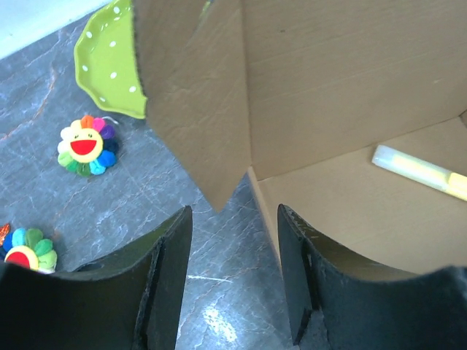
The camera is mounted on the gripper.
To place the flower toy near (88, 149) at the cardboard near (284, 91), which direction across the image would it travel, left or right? right
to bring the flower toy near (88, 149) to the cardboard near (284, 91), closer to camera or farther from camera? closer
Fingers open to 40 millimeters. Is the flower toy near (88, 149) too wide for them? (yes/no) yes
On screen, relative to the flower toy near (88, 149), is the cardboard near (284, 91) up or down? up
